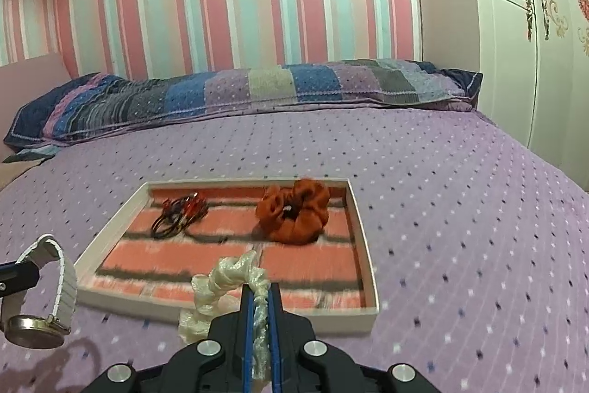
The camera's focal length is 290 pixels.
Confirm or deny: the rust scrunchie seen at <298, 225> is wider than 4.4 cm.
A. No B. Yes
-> B. Yes
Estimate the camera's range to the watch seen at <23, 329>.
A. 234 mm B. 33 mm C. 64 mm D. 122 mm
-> D. 122 mm
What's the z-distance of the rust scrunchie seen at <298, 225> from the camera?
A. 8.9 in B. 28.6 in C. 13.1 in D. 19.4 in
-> C. 13.1 in
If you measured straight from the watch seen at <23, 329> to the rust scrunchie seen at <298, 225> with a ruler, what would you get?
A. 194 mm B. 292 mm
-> B. 292 mm
